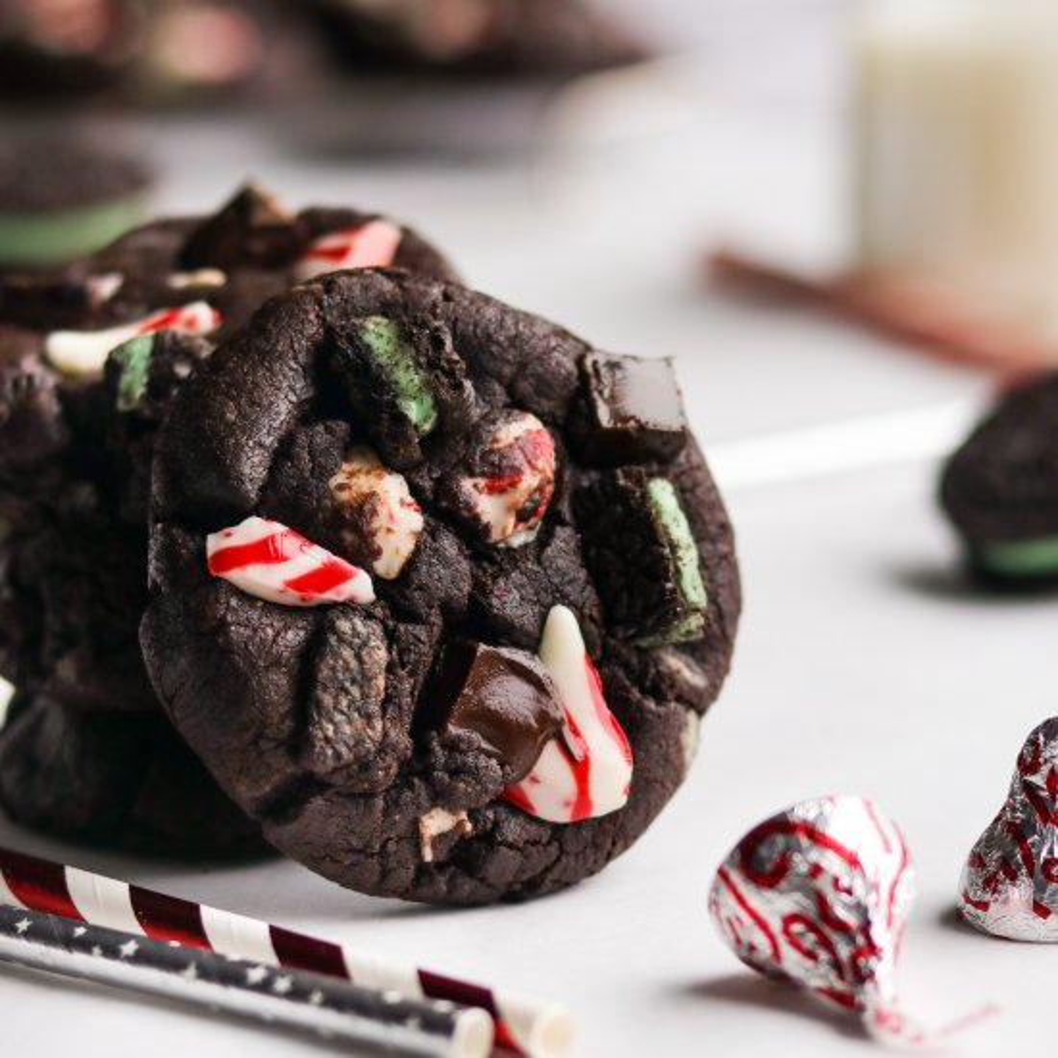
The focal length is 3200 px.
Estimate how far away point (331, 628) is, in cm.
35.2
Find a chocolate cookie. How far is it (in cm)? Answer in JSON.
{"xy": [435, 587], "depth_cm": 36.0}
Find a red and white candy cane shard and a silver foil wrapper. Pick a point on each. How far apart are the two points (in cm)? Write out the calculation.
Red and white candy cane shard: at (585, 739), depth ≈ 36.4 cm
Silver foil wrapper: at (824, 906), depth ≈ 33.8 cm
Offset across the image ≈ 2.9 cm
Depth offset = 36.4 - 33.8 = 2.6 cm
Total distance = √(offset across the image² + depth offset²) = √(2.9² + 2.6²) = 3.9 cm
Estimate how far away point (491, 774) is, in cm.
35.9
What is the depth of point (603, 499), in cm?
37.0
